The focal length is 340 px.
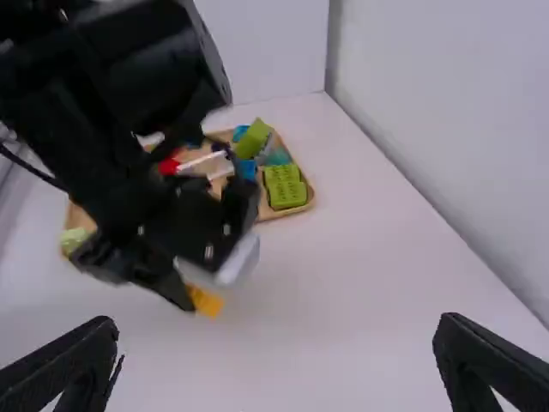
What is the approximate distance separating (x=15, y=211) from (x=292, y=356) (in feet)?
1.65

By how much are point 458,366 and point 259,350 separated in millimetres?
310

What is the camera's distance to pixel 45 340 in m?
0.38

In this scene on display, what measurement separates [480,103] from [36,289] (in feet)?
2.04

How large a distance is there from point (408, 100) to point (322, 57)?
0.30 m

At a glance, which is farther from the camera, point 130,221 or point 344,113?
point 344,113

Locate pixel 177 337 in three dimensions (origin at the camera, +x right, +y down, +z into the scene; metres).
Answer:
(-0.111, 0.144, 0.377)

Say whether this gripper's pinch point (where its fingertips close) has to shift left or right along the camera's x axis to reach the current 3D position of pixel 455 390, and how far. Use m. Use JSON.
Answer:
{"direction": "right", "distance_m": 0.045}

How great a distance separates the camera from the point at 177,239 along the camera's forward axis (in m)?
0.22

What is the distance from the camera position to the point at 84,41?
0.518 feet

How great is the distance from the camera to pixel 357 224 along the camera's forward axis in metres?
0.50

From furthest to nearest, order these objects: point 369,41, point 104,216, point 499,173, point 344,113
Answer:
point 344,113 > point 369,41 > point 499,173 > point 104,216

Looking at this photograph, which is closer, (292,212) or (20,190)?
(292,212)

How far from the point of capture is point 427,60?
50.5cm

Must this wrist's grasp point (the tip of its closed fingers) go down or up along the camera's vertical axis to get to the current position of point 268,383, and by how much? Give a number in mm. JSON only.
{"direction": "down", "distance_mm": 141}

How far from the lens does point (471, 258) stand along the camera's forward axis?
0.45 metres

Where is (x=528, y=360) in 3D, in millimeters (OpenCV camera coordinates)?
(49, 29, 65)

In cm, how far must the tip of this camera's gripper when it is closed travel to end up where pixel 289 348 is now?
29.4

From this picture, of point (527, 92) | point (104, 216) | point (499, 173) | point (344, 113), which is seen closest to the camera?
point (104, 216)

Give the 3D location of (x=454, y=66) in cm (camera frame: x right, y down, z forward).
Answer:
(24.6, -19.8, 45.9)

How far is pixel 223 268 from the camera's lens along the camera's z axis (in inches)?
7.95

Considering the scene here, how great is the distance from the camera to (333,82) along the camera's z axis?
2.710 ft

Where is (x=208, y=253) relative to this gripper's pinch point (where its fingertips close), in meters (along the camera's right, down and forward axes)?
(-0.042, -0.008, 0.112)

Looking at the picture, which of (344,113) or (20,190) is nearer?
(20,190)

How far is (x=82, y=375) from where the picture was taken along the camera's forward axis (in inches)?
3.15

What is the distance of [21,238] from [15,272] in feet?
0.23

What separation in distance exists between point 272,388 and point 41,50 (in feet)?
1.08
